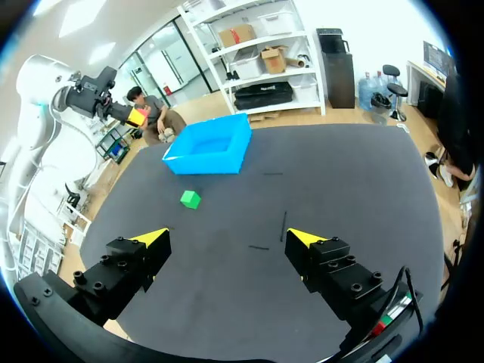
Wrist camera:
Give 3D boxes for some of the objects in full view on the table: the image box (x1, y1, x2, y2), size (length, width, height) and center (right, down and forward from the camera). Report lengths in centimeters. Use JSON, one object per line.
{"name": "green cube", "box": [180, 191, 201, 209], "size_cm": [3.4, 3.4, 2.7], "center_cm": [-11.8, 4.6, 36.1]}

